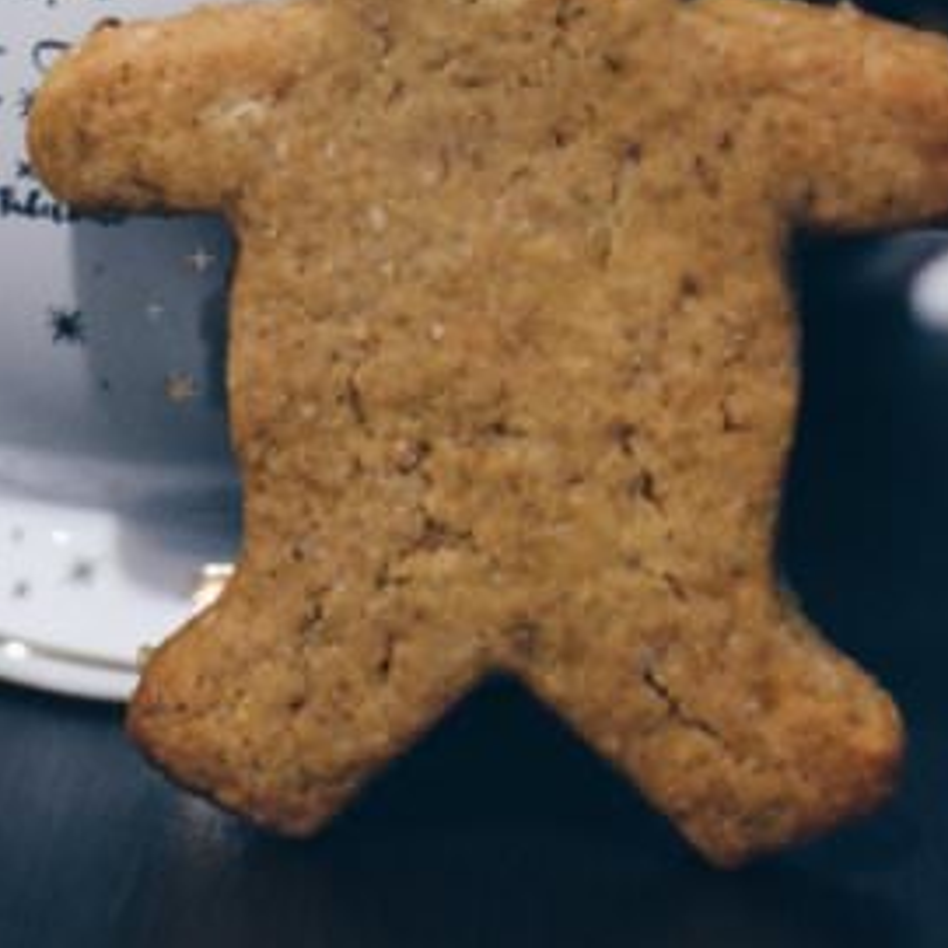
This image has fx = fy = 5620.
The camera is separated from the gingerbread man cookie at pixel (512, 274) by 16 in.
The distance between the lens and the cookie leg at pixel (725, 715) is 16 in.
